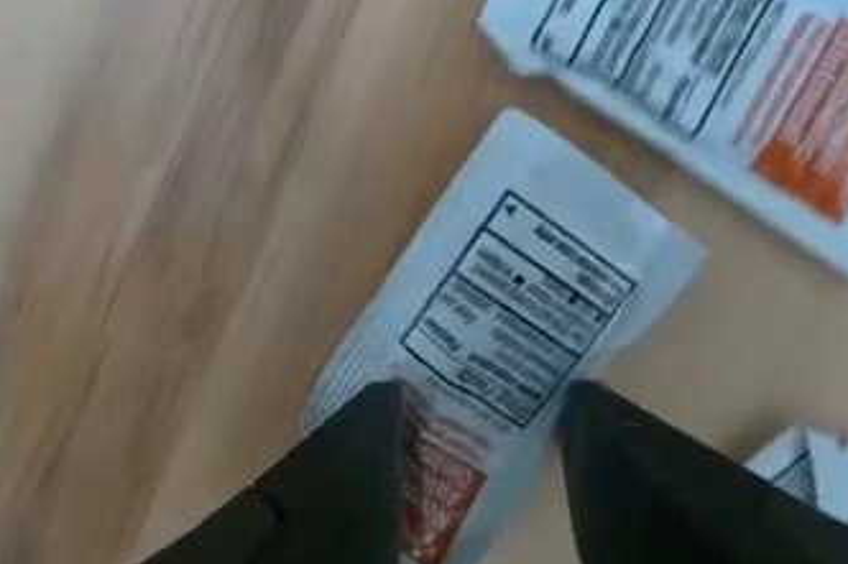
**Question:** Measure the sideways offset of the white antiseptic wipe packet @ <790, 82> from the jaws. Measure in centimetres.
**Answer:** 3.2 right

